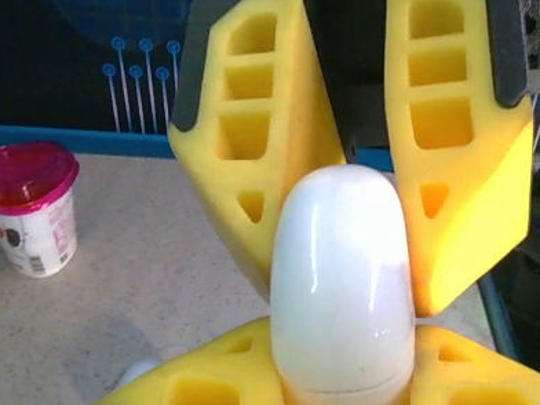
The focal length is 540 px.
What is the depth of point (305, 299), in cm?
6.8
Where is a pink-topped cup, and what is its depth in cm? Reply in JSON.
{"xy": [18, 183], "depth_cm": 46.4}
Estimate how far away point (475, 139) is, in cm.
8.9
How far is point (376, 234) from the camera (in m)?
0.072
